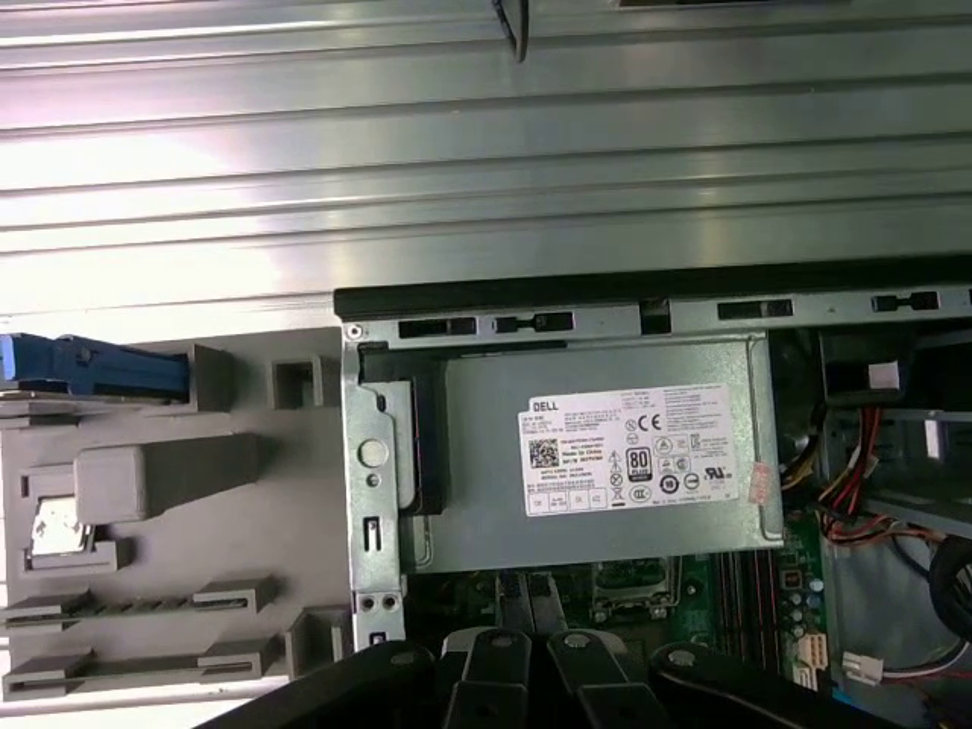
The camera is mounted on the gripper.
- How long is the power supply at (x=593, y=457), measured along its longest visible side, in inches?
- About 5 inches.
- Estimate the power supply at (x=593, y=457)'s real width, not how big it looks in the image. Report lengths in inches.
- My estimate is 3 inches.
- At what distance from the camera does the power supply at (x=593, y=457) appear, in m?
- Around 0.22 metres.
